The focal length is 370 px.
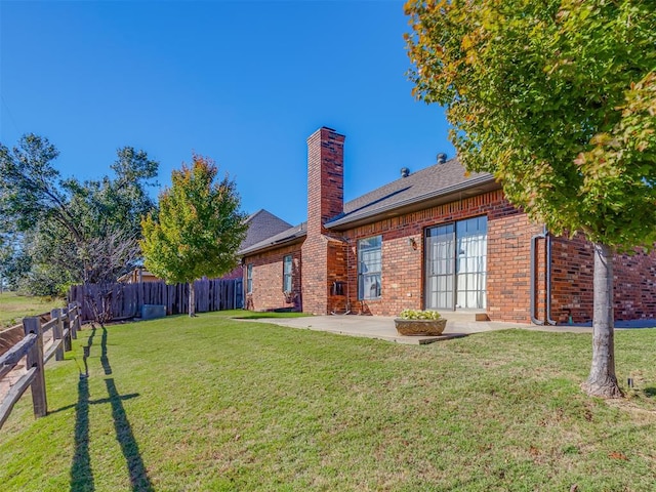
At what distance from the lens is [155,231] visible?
13.4 metres

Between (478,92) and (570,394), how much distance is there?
279cm

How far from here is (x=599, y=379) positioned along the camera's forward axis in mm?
3266

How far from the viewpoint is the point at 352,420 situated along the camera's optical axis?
333 centimetres

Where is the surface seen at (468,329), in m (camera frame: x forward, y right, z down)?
(6.16, 2.34, 1.39)

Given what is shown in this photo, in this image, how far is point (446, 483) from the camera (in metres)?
2.41

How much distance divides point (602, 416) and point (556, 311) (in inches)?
155

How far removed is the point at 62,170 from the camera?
22.8 metres

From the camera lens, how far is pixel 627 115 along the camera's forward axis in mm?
2338

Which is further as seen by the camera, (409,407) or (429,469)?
(409,407)

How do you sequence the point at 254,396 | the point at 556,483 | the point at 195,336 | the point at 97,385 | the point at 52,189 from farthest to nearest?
1. the point at 52,189
2. the point at 195,336
3. the point at 97,385
4. the point at 254,396
5. the point at 556,483

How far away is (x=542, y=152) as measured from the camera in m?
3.05

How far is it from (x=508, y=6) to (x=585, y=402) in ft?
10.7

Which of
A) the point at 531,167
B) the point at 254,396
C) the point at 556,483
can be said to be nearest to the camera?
the point at 556,483

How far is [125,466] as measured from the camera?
10.2ft

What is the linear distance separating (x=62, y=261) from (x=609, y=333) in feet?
67.9

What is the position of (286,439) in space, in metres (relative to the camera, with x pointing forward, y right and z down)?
(3.20, -0.36, 1.67)

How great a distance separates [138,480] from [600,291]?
4.23 meters

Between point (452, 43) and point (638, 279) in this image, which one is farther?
point (638, 279)

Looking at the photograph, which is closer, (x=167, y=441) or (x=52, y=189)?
(x=167, y=441)

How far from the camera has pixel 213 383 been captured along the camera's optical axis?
474cm

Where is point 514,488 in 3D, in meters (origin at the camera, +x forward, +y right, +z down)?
(2.29, 1.15, 1.50)

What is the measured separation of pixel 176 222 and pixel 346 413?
10927 millimetres
